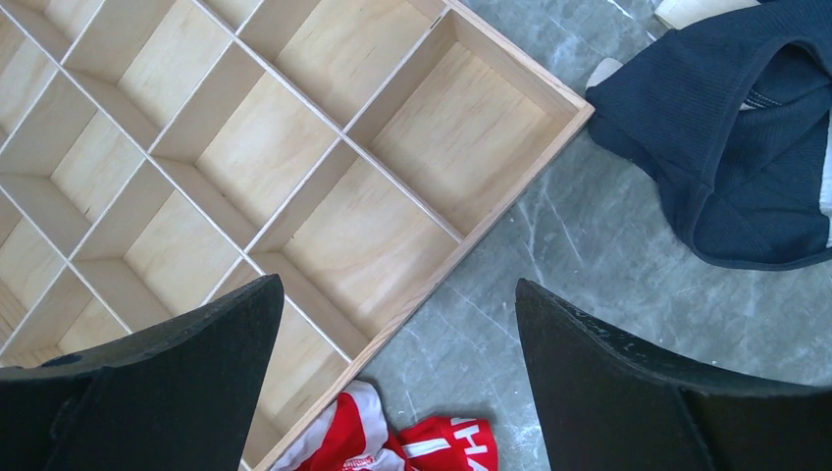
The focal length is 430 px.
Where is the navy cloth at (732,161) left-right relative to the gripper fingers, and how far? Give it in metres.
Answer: right 0.203
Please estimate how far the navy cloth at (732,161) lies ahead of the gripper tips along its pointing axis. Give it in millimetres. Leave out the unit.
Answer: 123
